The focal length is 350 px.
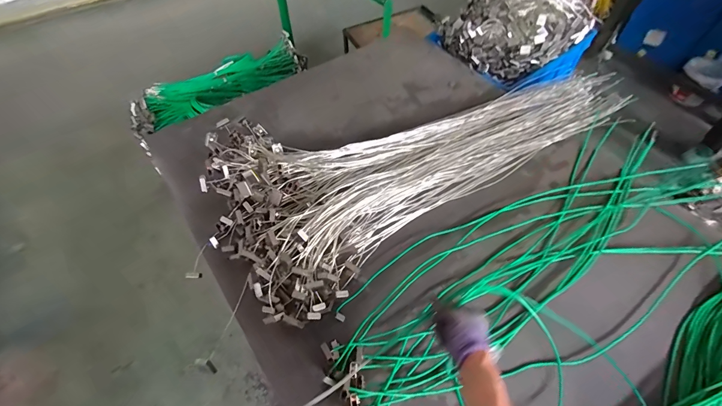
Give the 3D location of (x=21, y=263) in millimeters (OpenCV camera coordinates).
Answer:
(-1526, 271, 1566)

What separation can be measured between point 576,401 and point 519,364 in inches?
4.45

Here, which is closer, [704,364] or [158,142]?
[704,364]

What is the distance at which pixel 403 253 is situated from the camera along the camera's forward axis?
2.510ft

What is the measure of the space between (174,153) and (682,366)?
1265 millimetres

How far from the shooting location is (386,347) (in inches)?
25.58

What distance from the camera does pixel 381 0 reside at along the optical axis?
1.233m

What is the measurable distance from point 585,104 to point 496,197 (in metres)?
0.501

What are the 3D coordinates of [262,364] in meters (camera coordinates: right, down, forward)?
(-0.190, 0.314, 0.676)

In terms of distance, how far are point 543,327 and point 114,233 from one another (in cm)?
178.9

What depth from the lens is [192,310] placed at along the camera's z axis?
1.455 meters

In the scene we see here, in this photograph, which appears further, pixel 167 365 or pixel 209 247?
pixel 167 365

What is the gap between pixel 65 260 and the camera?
157.7 centimetres

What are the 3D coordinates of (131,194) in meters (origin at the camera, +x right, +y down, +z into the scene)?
(-1.115, -0.042, 1.691)

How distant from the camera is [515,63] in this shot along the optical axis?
1190 millimetres

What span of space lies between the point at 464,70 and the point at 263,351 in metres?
1.026

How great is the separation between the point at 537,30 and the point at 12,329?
226.1 cm

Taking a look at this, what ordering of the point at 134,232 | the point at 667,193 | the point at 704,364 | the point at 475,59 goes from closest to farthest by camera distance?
the point at 704,364 < the point at 667,193 < the point at 475,59 < the point at 134,232

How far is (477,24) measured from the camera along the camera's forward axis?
1227mm

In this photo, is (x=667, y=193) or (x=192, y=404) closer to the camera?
(x=667, y=193)

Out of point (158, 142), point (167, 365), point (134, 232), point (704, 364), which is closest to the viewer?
point (704, 364)

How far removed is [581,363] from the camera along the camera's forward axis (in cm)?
65.9

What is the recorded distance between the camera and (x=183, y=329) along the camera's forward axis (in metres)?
1.416
